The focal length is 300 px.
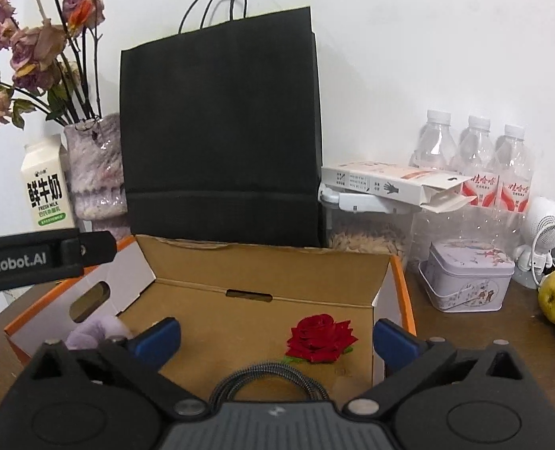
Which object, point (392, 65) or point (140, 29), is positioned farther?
point (140, 29)

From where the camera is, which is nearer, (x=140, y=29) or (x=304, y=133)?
(x=304, y=133)

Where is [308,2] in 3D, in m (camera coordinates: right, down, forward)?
(0.044, -0.319, 0.332)

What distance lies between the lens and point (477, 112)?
33.1 cm

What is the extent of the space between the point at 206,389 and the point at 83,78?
397 mm

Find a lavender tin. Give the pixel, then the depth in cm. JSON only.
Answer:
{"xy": [468, 282], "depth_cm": 28.2}

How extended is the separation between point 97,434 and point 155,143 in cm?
35.0

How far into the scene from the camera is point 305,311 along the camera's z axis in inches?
12.65

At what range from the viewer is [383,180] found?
28.4 centimetres

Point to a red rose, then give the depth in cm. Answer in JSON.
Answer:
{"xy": [321, 342], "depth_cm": 24.1}

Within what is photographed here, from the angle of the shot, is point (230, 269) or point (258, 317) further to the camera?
point (230, 269)

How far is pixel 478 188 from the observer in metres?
0.326

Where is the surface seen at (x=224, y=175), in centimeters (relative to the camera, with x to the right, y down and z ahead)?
(-6.0, -5.6, 32.8)

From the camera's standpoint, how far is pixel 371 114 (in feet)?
1.232

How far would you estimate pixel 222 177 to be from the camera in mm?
329

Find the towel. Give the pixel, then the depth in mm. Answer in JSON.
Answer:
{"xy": [94, 332], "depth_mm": 213}

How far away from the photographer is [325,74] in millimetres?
369

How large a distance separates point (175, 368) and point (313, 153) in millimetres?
251

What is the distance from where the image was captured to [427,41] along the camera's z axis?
0.315 meters

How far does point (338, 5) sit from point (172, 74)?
24.5 centimetres

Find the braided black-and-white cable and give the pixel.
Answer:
(269, 377)
